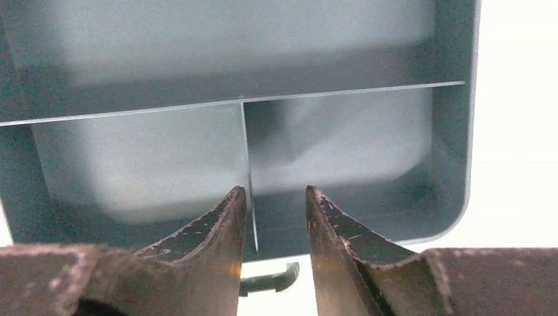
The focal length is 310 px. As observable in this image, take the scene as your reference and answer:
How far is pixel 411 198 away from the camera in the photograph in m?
0.175

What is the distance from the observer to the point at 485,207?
0.626 feet

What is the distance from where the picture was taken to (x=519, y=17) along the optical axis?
0.167 meters

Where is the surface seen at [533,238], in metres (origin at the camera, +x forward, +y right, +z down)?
(0.201, 0.165, 0.052)

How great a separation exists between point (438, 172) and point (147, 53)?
16.1 cm

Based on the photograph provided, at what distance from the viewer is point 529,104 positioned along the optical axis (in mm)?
178

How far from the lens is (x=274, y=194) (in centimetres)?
16.8

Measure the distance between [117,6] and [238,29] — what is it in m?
0.056

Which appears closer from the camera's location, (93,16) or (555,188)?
(93,16)

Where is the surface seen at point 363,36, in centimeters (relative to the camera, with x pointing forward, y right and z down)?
(15.9, 4.3, -6.2)

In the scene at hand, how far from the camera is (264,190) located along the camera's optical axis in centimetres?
16.7

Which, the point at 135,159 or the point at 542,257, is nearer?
the point at 542,257

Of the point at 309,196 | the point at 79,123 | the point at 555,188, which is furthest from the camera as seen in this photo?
the point at 555,188

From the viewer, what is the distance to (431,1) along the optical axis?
0.157 metres

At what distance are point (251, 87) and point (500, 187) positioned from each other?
16.1 centimetres

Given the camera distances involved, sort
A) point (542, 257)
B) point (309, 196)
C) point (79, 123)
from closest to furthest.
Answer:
point (542, 257) < point (309, 196) < point (79, 123)

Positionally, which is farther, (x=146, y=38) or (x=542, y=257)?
(x=146, y=38)

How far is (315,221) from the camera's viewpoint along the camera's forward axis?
0.355 ft

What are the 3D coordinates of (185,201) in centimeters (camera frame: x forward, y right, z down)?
(16.4, -5.0, 2.3)

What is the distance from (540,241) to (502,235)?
0.029m

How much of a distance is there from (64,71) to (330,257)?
0.477 ft

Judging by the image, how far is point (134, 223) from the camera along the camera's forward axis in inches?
6.42

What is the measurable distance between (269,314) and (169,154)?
115 mm
